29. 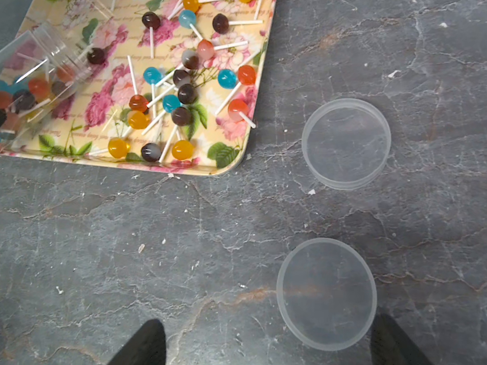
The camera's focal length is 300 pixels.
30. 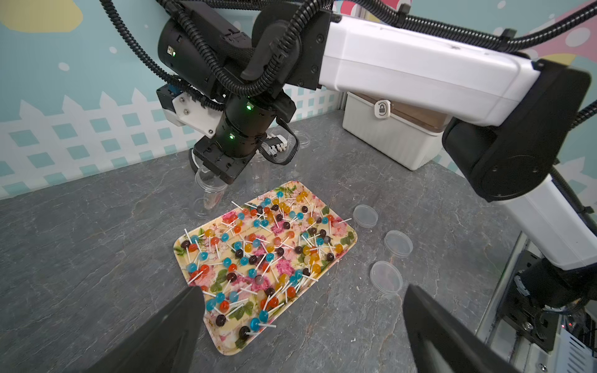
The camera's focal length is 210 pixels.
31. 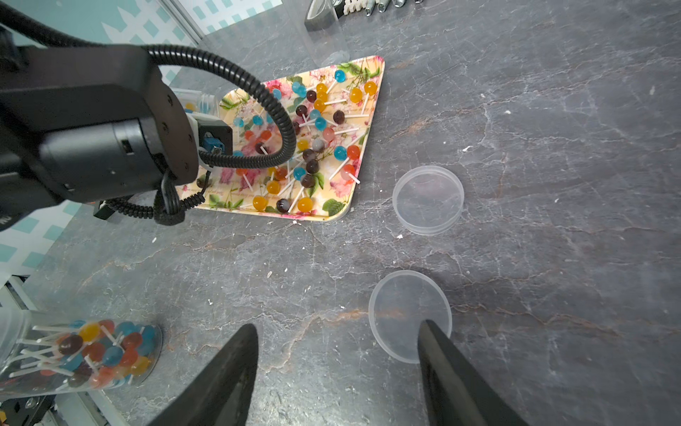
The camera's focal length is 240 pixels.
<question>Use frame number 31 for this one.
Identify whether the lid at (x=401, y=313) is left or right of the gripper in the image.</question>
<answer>Easy: right.</answer>
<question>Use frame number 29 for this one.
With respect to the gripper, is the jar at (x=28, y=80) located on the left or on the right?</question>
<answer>left</answer>
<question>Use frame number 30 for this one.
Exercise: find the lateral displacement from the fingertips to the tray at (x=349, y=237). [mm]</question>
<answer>Probably 98 mm to the right.</answer>
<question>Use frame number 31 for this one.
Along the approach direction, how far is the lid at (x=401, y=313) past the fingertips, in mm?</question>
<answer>The lid at (x=401, y=313): 60 mm.</answer>
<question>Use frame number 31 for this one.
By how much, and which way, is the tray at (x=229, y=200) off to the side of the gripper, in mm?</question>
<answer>138 mm to the left.</answer>
